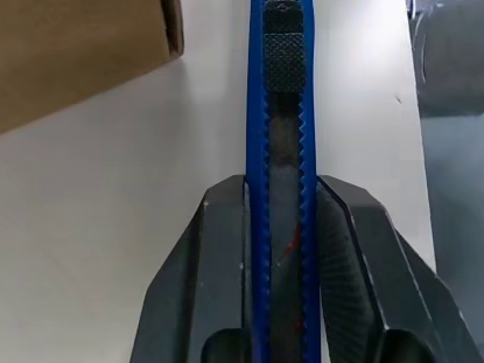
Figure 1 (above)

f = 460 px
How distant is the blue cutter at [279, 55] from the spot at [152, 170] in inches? 1.5 inches
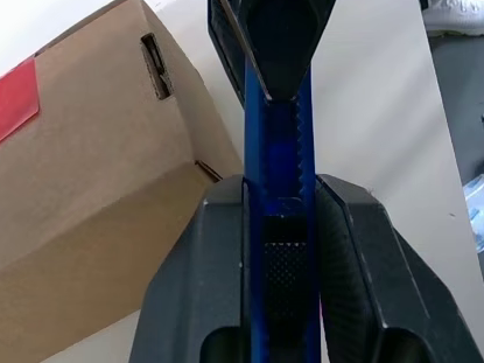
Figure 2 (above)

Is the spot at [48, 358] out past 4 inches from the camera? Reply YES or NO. YES
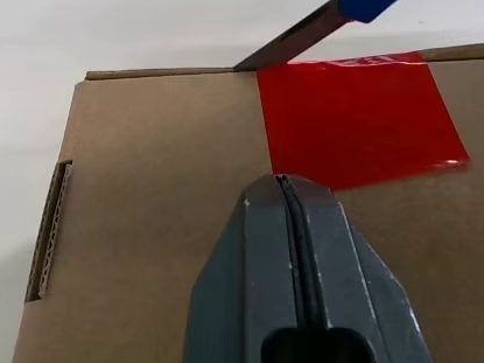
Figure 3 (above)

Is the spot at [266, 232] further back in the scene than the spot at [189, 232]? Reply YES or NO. NO
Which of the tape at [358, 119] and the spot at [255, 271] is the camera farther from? The tape at [358, 119]
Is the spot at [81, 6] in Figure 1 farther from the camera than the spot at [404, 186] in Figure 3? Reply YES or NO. NO
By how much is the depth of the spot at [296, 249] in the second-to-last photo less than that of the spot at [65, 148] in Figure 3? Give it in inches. 1.3 inches
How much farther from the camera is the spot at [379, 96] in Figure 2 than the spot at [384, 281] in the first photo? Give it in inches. 5.1 inches
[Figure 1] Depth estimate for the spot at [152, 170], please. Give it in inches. 4.1 inches
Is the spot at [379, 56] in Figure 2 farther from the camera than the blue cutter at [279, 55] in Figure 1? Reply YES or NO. YES
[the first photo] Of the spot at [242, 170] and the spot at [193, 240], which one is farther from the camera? The spot at [242, 170]
